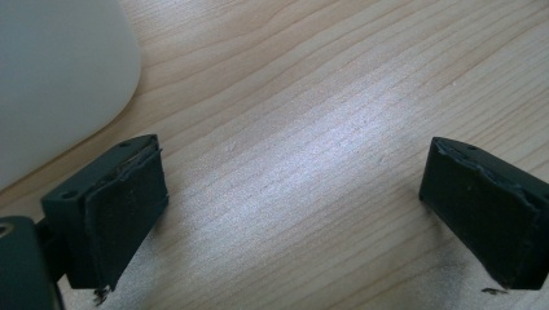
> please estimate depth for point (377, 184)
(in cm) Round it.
10 cm
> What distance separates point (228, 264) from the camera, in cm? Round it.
9 cm
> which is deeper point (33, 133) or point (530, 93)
point (530, 93)
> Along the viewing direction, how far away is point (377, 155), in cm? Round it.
11 cm
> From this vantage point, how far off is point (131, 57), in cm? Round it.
10 cm
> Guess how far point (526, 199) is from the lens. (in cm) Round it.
6 cm
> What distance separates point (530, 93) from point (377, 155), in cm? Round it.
8 cm
